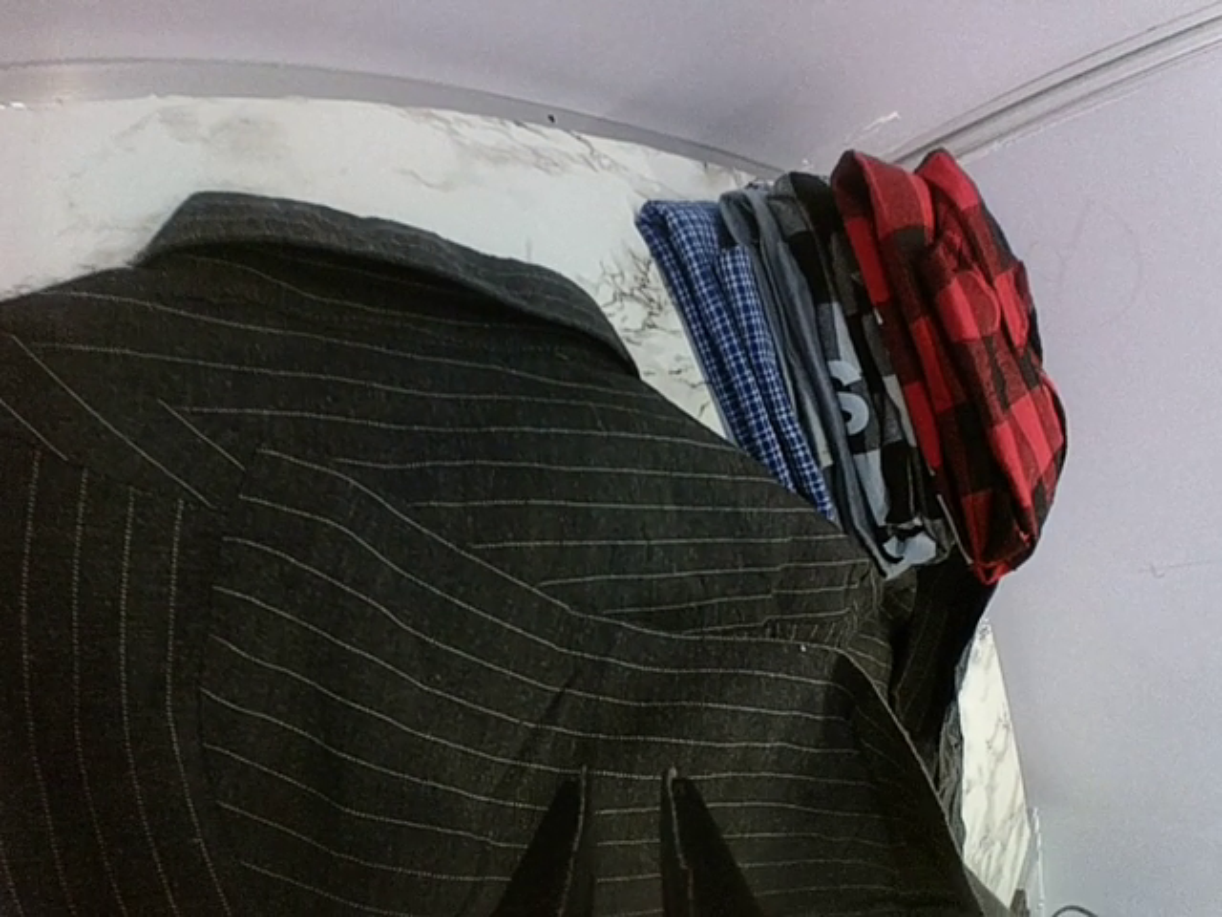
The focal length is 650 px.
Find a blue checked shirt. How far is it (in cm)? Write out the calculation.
Location: (707, 268)
Endpoints: (707, 376), (774, 347)
Span in pixels = sqrt((774 - 707)**2 + (376 - 347)**2) = 73 px
Real span ~ 3.4 cm
Distance = focal length * real span / span in pixels = 650 * 3.4 / 73 = 30.3 cm
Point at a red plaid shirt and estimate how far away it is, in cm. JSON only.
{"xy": [944, 276], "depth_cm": 23.6}
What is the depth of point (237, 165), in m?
0.157
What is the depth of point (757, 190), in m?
0.300
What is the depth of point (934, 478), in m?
0.265
